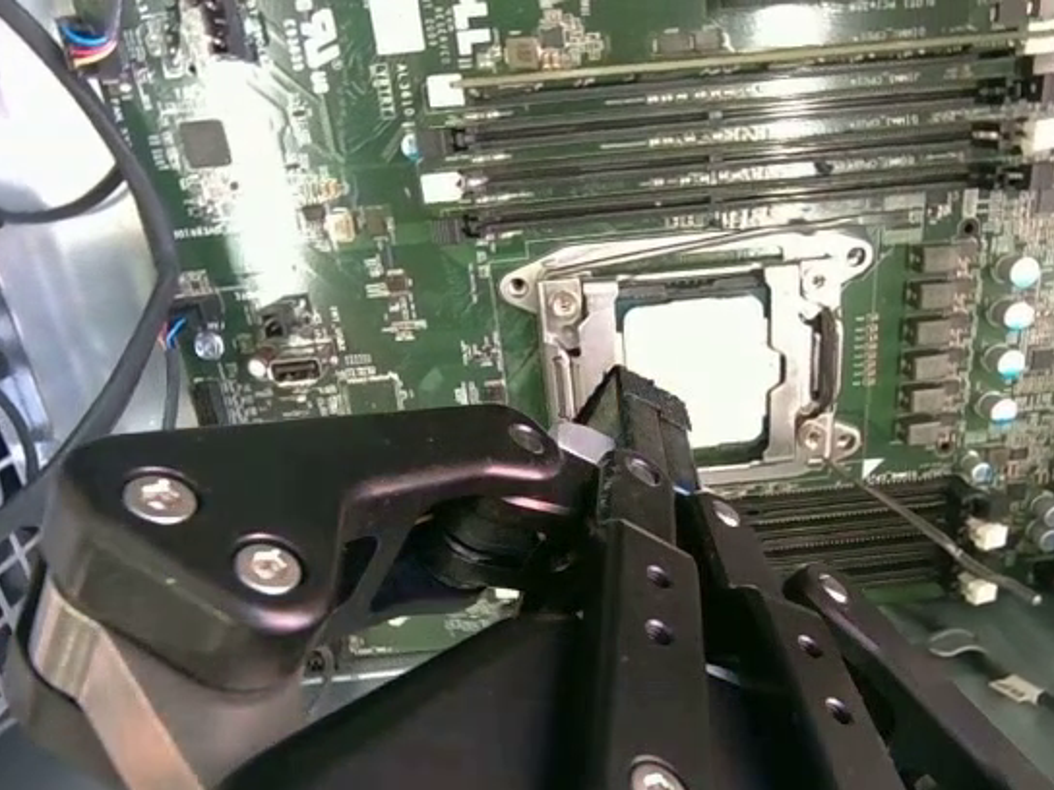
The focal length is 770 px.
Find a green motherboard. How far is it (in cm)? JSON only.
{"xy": [440, 202], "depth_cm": 18.8}
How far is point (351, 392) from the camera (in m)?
0.225
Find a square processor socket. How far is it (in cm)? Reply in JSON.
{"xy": [725, 318], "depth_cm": 21.3}
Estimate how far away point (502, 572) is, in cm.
11.3
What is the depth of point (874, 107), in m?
0.198
